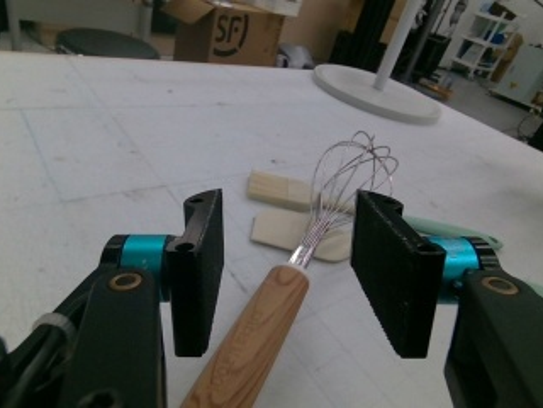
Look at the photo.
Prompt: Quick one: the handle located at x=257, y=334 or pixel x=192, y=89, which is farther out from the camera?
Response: pixel x=192, y=89

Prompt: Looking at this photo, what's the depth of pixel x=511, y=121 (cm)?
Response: 327.6

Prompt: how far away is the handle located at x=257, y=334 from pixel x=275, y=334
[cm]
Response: 0.8

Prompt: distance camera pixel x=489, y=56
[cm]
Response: 385.3

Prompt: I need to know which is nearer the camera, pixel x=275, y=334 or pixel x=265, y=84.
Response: pixel x=275, y=334

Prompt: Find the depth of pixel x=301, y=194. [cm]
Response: 26.8

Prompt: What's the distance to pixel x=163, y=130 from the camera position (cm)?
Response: 31.0

